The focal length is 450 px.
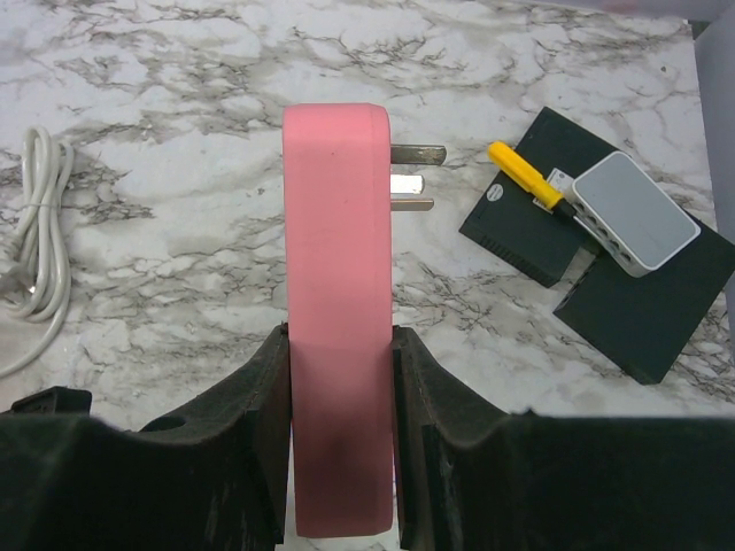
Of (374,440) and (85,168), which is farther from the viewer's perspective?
(85,168)

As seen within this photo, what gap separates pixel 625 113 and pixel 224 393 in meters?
0.541

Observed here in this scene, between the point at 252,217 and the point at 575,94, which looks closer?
the point at 252,217

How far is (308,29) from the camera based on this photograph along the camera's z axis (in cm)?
50.2

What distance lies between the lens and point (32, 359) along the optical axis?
384 millimetres

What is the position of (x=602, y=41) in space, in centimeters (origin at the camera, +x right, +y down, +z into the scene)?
(26.8, -27.5, 51.5)

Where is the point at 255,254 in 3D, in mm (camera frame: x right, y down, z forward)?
(-108, -23, 421)

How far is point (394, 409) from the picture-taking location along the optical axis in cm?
12.9

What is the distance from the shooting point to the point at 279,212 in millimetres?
434

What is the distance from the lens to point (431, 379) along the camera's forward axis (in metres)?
0.097

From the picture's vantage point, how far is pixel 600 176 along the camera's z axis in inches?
16.02

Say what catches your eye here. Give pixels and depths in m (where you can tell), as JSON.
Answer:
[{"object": "metal prongs", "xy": [414, 180]}, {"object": "flat pink plug", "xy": [335, 207], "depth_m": 0.122}]

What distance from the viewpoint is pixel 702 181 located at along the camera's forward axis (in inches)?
18.34

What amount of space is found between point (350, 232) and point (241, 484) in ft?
0.226

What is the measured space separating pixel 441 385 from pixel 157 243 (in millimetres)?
394

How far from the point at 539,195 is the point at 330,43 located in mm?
287

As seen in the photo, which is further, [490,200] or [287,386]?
[490,200]

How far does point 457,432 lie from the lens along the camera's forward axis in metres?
0.066
